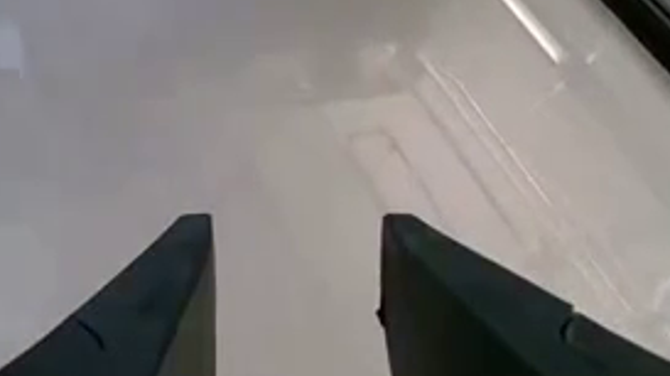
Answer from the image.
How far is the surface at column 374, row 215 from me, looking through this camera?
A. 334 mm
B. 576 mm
A.
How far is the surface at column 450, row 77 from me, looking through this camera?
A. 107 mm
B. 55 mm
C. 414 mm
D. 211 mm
C.
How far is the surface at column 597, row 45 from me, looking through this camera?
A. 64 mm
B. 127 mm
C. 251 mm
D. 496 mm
D.
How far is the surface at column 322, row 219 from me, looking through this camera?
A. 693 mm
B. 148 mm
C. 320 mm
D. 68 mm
C.
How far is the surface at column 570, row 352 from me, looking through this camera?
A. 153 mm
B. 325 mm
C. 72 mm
C.
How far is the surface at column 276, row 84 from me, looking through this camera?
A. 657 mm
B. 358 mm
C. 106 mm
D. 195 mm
B.
